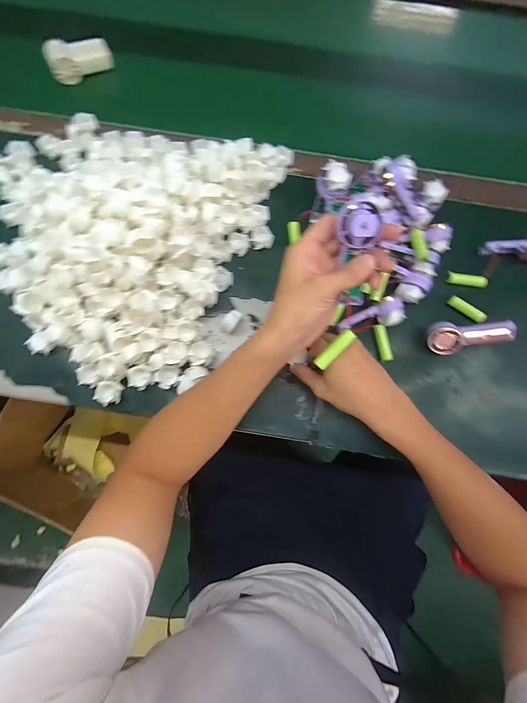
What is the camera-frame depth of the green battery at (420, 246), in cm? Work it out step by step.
Edges: (414, 228), (424, 260)
True span across the view ≈ 4.6 cm
Span in the image = √((424 - 414)² + (260 - 228)²) = 34 px
Focal length ≈ 290 px
Depth = focal length × true span / span in the image = 290 × 4.6 / 34 = 39.2 cm
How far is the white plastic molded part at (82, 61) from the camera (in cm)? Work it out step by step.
Edges: (45, 61), (114, 59)
True span across the view ≈ 11.5 cm
Span in the image = √((114 - 45)² + (61 - 59)²) = 69 px
Depth = focal length × true span / span in the image = 290 × 11.5 / 69 = 48.3 cm
